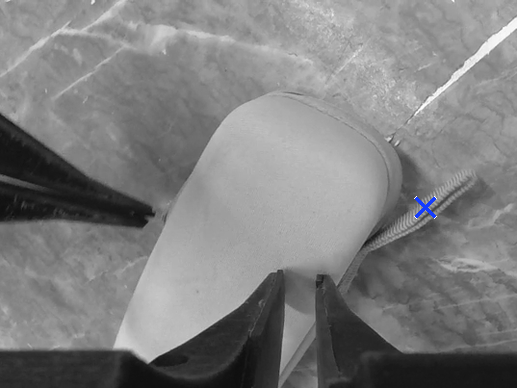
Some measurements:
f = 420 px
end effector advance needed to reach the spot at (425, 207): 37 mm
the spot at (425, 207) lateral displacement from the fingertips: 51 mm right
